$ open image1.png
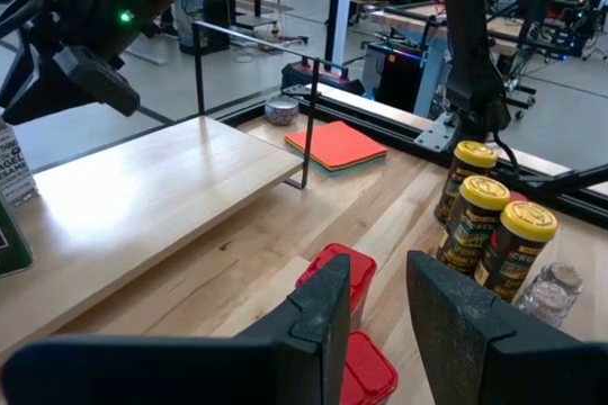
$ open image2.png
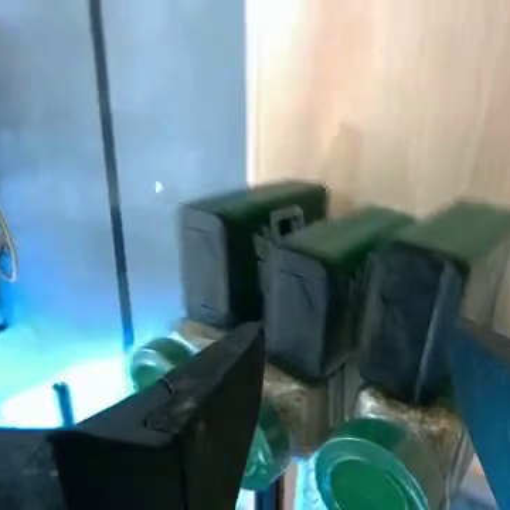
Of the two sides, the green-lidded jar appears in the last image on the right.
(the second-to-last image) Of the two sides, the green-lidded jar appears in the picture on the left.
